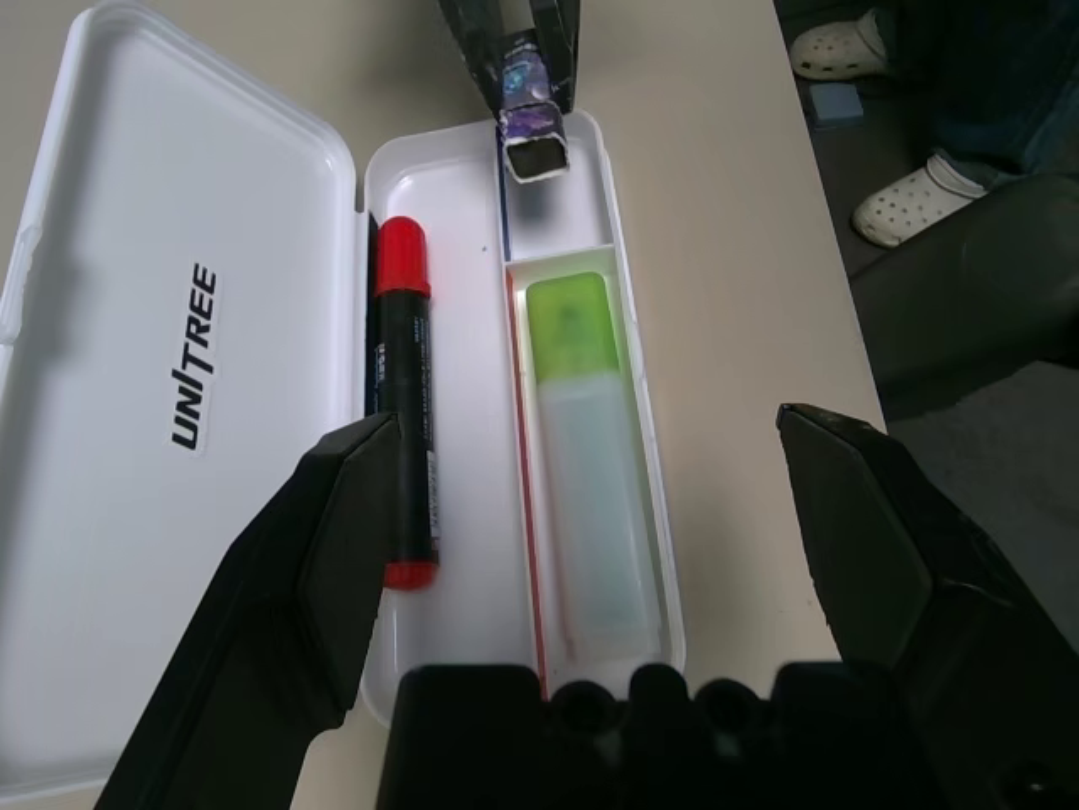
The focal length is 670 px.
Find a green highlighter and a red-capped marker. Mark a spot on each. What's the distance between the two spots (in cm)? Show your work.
Green highlighter: at (597, 488), depth: about 19.8 cm
Red-capped marker: at (402, 291), depth: about 21.8 cm
Gap in the image plane: about 8.8 cm
Depth gap = 21.8 - 19.8 = 2.0 cm
Distance = sqrt(gap in the image plane^2 + depth gap^2) = sqrt(8.8^2 + 2.0^2) = 9.0 cm
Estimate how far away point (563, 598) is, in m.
0.19
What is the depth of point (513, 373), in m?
0.21
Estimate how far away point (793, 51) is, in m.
1.08
